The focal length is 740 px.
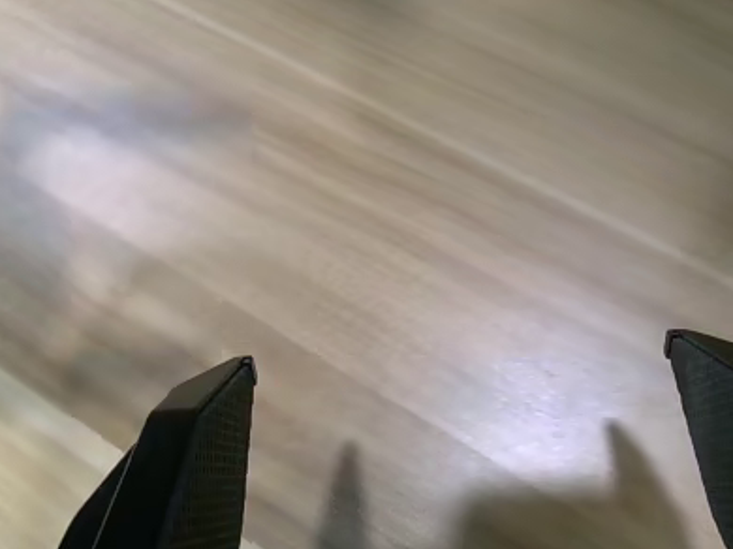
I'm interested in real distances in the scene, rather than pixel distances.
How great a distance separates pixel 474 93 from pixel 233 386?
0.164m

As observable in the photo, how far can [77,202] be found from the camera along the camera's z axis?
0.263m

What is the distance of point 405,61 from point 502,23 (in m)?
0.035

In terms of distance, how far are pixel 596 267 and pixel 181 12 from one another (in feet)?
0.569

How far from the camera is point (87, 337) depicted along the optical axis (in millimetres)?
248

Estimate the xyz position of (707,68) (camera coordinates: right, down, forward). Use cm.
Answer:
(11.1, -6.7, 23.6)

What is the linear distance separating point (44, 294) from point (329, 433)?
0.358ft

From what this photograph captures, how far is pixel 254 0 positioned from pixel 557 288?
14.9cm

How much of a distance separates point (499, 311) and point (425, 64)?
89 mm

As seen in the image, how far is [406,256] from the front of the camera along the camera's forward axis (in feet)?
0.777

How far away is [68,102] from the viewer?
0.905 ft

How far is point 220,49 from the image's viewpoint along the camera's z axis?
0.887ft

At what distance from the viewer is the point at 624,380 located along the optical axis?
21.4 cm

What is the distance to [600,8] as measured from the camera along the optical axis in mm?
249

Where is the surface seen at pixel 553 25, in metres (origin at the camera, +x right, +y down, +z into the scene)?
(0.063, -0.084, 0.251)

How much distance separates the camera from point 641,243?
22.5 centimetres

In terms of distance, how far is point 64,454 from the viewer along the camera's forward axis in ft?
0.784

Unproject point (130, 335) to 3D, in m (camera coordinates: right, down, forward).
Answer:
(-0.076, 0.020, 0.246)
